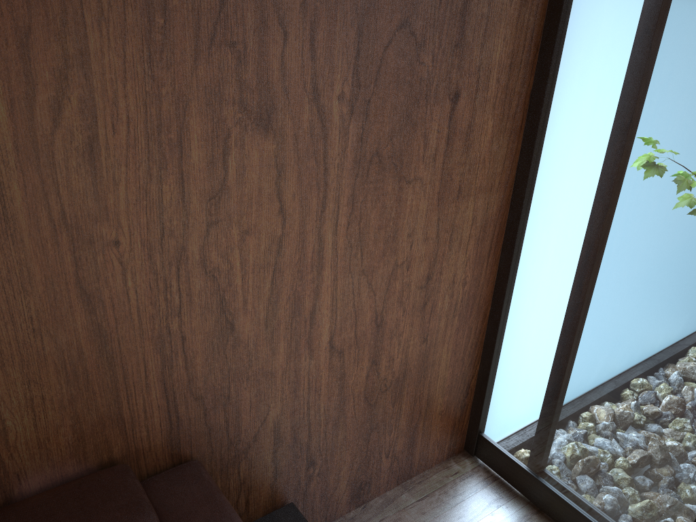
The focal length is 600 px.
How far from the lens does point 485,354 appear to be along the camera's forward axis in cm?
195

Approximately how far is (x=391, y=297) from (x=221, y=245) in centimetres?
54

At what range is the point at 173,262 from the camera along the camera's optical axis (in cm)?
116

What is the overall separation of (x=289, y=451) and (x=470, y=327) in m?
0.67

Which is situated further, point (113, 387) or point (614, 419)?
point (614, 419)

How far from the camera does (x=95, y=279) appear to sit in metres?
1.08

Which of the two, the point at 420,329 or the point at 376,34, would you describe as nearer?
the point at 376,34

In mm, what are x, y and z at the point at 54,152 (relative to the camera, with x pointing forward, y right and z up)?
(959, -484, 178)

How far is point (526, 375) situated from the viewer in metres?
1.85

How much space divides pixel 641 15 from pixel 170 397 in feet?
4.39

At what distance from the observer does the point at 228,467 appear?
57.7 inches

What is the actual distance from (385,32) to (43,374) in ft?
3.09

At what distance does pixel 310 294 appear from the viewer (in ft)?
4.63

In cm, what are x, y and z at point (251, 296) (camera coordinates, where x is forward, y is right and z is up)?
(131, -23, -7)

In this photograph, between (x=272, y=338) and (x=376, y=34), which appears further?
(x=272, y=338)

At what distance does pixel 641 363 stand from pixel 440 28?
3.16 ft

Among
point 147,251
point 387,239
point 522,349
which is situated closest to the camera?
point 147,251

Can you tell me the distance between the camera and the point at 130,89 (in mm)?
993

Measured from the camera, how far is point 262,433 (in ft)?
4.90

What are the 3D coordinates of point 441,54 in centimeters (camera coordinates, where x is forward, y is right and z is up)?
(137, 19, 48)

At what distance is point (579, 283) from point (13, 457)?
4.52 feet

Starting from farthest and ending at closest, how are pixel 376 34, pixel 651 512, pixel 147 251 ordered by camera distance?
1. pixel 651 512
2. pixel 376 34
3. pixel 147 251

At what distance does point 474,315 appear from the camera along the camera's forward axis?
6.09 ft
